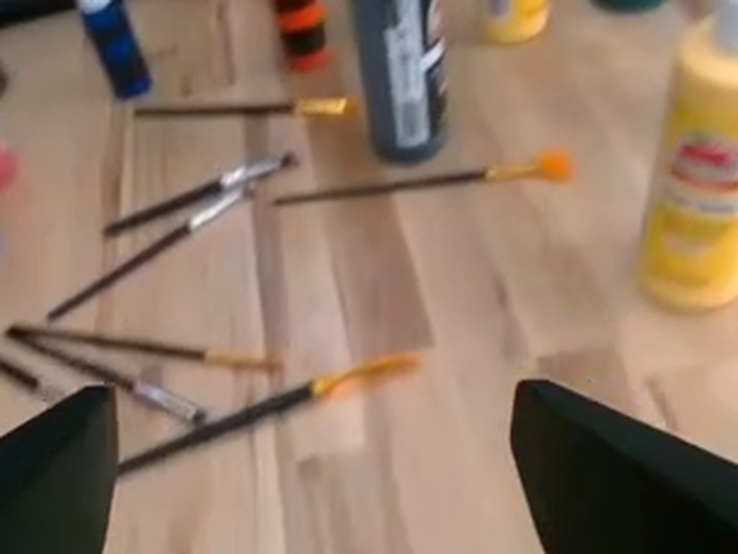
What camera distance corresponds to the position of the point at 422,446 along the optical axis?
37.6 cm

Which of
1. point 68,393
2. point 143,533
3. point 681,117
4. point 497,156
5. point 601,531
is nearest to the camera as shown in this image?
point 601,531

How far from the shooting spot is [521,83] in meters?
0.54

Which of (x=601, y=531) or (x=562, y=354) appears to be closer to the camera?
(x=601, y=531)

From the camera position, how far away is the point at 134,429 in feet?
1.30

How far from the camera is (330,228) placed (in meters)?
0.47

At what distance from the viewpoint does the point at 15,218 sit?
517mm

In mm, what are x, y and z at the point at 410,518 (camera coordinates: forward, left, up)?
(353, -17, -107)

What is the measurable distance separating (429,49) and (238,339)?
0.19 meters

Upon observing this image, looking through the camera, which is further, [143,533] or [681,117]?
[143,533]

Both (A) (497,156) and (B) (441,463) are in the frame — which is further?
(A) (497,156)

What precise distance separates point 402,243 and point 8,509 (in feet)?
1.31

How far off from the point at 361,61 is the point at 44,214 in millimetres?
241

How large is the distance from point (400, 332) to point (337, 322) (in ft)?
0.11

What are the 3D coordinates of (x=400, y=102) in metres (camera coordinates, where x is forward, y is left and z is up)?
(0.463, -0.017, 0.101)

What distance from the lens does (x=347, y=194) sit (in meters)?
0.49

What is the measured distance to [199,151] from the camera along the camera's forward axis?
53.8cm

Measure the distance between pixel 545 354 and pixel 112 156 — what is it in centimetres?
33.4

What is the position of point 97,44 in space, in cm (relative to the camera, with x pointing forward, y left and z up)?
(55.9, 20.1, 17.3)

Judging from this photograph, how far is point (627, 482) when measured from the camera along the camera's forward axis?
8.4 cm

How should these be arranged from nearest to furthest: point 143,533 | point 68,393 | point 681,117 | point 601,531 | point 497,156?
1. point 601,531
2. point 681,117
3. point 143,533
4. point 68,393
5. point 497,156

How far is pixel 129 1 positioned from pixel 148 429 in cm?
45.7

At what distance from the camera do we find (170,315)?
0.44m
